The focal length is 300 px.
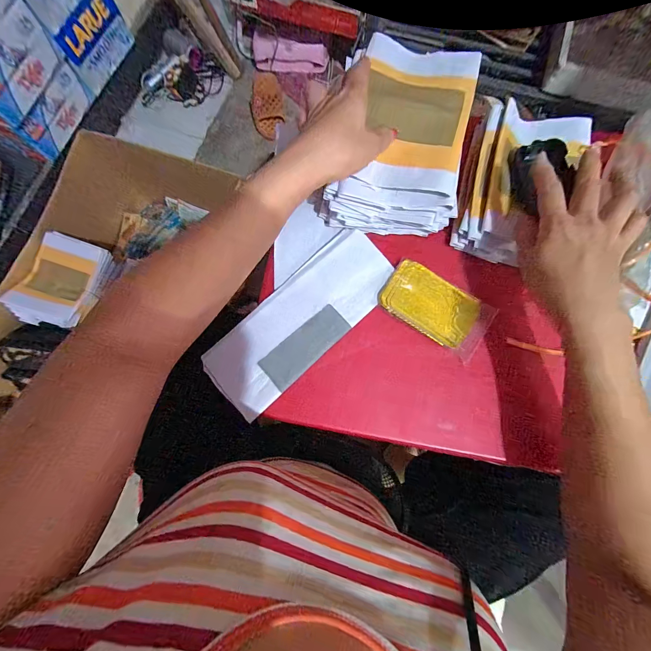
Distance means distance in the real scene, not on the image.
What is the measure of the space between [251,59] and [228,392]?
1.24 m

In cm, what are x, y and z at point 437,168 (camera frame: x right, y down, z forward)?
(11.2, -15.8, 30.1)

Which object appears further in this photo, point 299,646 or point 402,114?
point 402,114

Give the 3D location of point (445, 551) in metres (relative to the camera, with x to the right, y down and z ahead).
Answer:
(0.162, 0.304, 0.403)

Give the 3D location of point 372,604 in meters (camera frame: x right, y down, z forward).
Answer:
(0.027, 0.161, 0.173)

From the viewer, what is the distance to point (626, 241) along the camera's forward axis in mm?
273

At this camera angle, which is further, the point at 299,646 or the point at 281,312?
the point at 281,312

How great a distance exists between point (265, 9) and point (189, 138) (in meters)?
0.44

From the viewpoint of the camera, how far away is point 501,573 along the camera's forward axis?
37.4 centimetres

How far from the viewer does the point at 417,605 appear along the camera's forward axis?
0.18 metres

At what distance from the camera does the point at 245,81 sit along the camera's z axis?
1065 mm

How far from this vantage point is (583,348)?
25.8cm

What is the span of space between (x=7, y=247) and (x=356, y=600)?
1143 millimetres

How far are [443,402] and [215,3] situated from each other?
4.596 ft

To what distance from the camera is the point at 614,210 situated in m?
0.27

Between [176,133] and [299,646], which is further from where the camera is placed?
[176,133]

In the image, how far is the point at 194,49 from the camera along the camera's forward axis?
995 millimetres

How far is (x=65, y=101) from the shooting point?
816 mm

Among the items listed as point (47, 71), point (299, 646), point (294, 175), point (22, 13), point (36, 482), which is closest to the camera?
point (299, 646)

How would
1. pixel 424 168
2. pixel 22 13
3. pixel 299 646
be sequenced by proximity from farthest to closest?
1. pixel 22 13
2. pixel 424 168
3. pixel 299 646

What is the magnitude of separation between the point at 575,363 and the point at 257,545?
29.0cm

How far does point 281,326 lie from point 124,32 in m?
1.19

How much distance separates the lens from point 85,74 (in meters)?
0.84
